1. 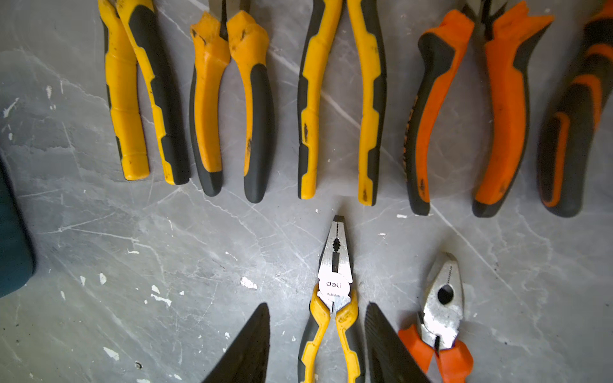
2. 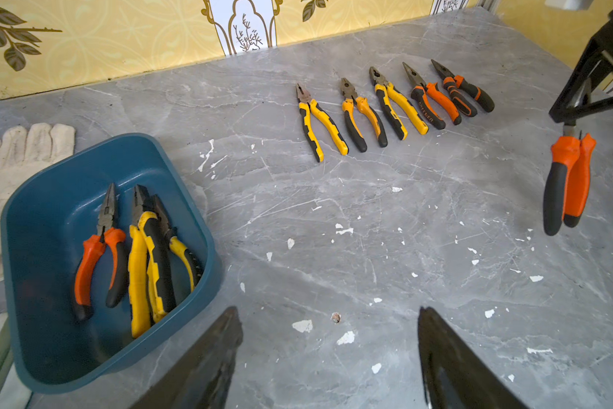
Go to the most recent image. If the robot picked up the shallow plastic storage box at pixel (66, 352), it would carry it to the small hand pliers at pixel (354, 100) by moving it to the right in the frame.
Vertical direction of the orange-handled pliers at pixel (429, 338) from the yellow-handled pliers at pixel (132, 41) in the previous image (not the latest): down
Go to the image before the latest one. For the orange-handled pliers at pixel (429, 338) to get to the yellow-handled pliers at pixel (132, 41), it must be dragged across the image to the left.
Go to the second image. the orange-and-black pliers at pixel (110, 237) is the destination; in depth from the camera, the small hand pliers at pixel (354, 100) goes closer
